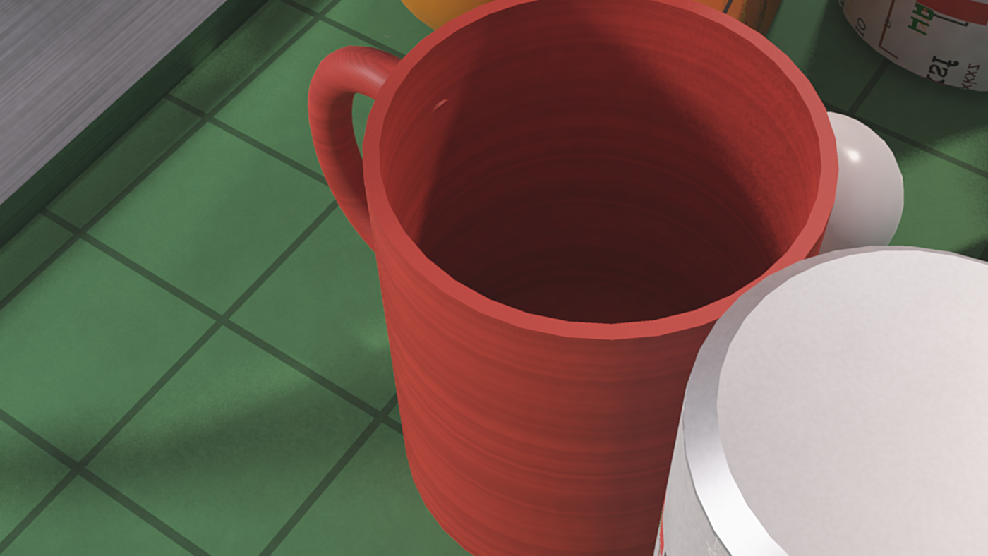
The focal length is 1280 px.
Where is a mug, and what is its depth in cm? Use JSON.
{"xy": [568, 224], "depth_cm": 30.9}
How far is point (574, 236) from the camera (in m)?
0.31
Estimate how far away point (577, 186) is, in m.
0.30
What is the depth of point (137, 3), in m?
0.38
